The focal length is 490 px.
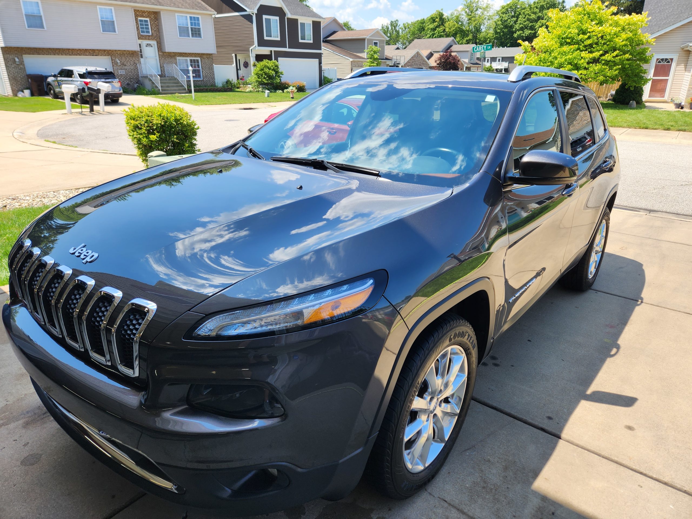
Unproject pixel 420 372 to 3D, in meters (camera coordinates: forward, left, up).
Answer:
(1.96, -0.30, -0.45)

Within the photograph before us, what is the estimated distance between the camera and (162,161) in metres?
6.43

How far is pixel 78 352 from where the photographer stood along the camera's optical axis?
6.02 ft

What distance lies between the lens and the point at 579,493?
2.33 m

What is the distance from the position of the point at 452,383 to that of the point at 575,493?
0.79 m

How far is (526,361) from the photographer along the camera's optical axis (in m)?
3.45

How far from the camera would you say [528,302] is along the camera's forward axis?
302 cm

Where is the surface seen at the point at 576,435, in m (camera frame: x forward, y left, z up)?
(2.72, -1.28, -0.98)

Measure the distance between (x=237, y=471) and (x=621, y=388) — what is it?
268cm

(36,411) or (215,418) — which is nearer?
(215,418)

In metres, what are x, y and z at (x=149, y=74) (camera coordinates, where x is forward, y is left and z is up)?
(32.06, 12.87, 12.10)

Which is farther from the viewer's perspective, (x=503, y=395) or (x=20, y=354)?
(x=503, y=395)

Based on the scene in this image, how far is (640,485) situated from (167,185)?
279cm

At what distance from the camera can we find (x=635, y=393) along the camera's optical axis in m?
3.13

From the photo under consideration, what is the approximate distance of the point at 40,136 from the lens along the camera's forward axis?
1383 cm

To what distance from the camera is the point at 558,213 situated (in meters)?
3.10

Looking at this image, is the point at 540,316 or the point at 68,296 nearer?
the point at 68,296

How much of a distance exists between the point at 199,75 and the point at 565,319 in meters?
37.2

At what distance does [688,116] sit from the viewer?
18891 millimetres

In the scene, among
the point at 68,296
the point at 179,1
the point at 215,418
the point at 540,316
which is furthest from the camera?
the point at 179,1

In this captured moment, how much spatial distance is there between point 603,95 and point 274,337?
88.8ft

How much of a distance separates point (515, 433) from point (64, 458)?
2357 mm

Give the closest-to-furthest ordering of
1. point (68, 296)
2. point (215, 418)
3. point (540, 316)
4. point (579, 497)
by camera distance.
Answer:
point (215, 418) → point (68, 296) → point (579, 497) → point (540, 316)
